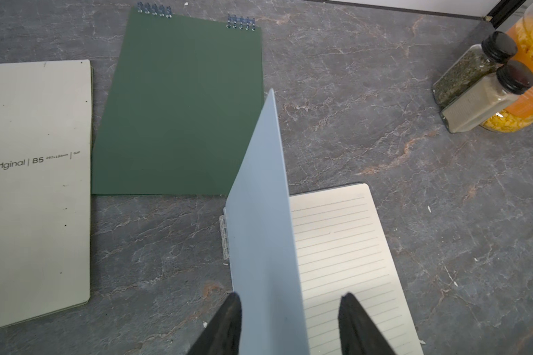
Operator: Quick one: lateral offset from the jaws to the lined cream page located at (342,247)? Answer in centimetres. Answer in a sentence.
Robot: In the left-right direction, the lined cream page located at (342,247) is displaced from the claw by 6.1 cm right.
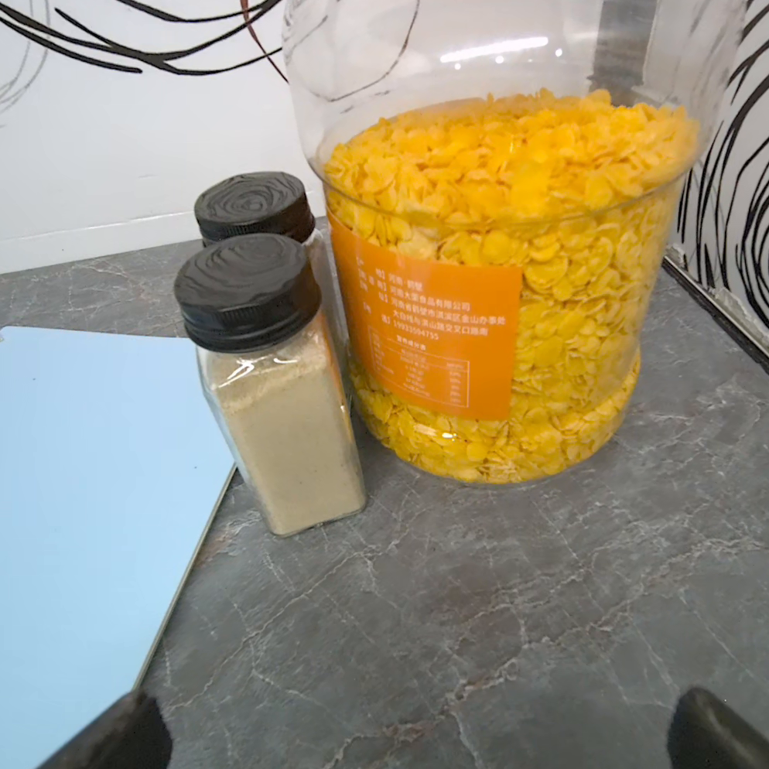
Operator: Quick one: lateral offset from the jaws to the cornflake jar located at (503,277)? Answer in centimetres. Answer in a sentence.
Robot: In the left-right direction, the cornflake jar located at (503,277) is displaced from the claw by 2.4 cm right.
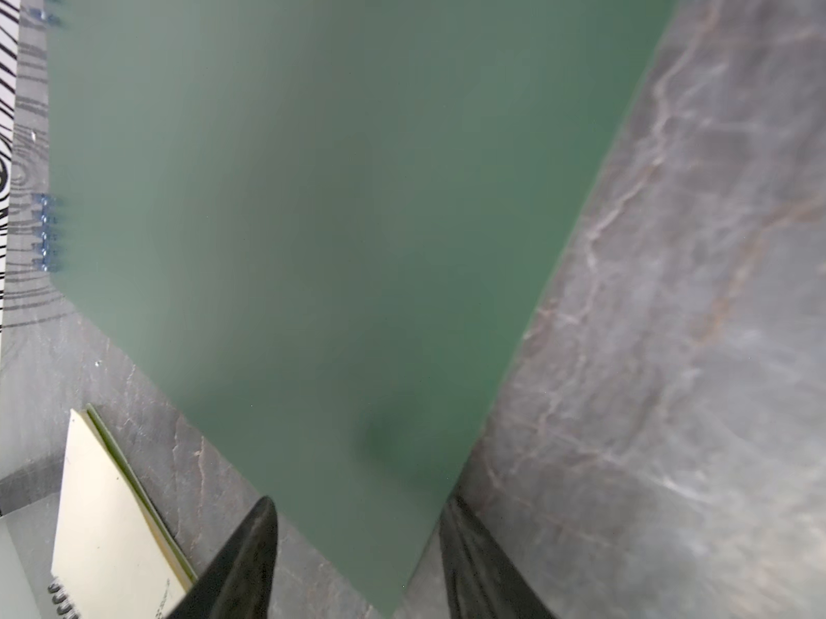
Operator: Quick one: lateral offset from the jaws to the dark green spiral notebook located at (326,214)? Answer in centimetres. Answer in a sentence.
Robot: In the left-right direction, the dark green spiral notebook located at (326,214) is displaced from the claw by 1.1 cm left.
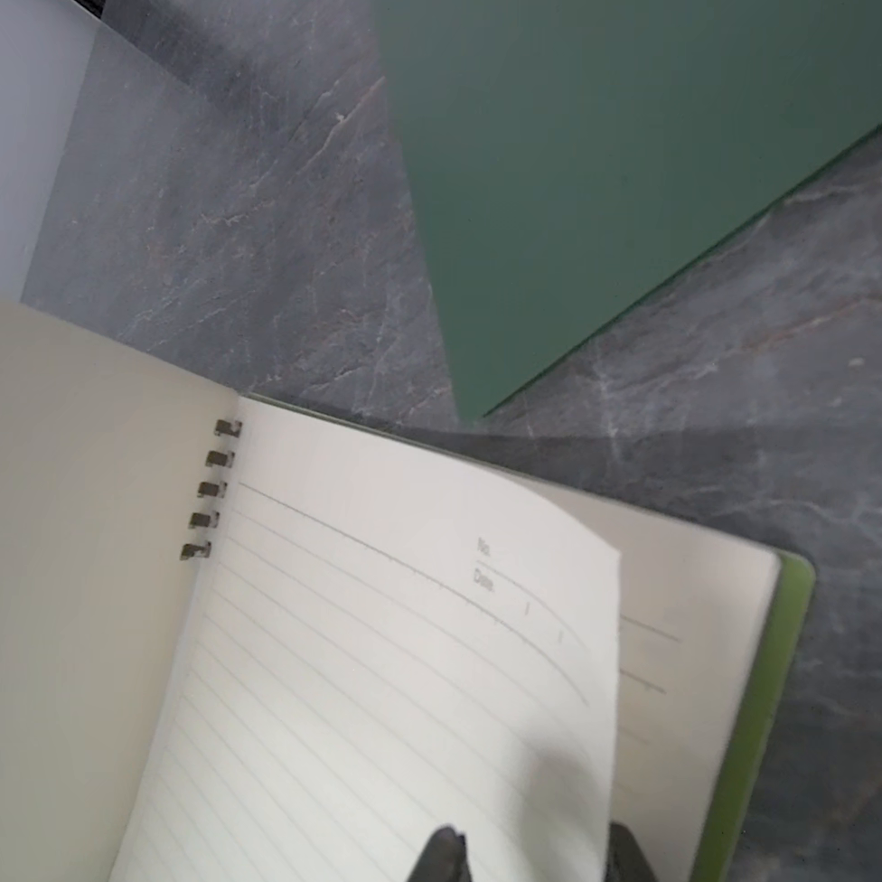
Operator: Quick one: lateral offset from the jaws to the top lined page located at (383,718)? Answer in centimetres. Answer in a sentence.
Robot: In the left-right direction, the top lined page located at (383,718) is displaced from the claw by 3.4 cm left.
